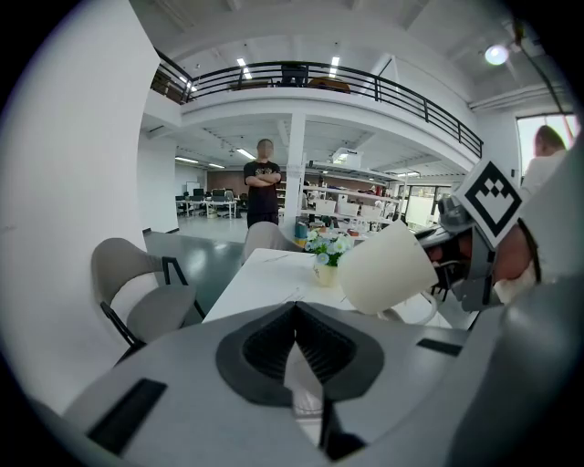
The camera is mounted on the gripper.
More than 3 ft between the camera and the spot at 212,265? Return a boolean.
true

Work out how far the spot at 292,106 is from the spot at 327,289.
approx. 8.7 ft

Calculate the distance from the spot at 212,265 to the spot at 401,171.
approx. 20.2 ft

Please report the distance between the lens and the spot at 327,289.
approx. 1.4 ft

